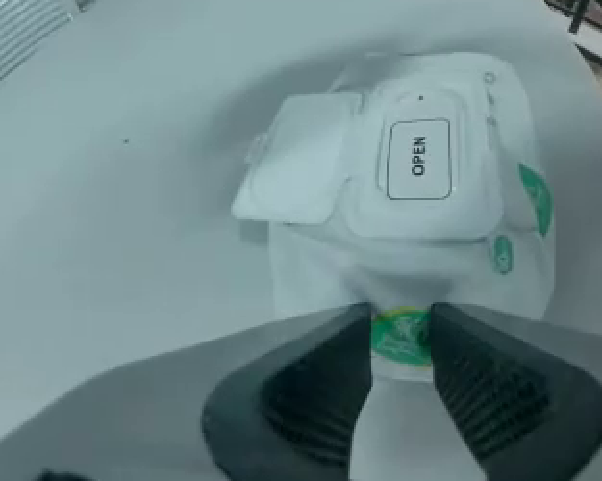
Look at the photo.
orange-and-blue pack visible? No
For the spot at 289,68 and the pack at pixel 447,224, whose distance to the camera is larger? The spot at 289,68
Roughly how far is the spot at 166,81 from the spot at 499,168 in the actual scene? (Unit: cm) Approx. 32.6 cm
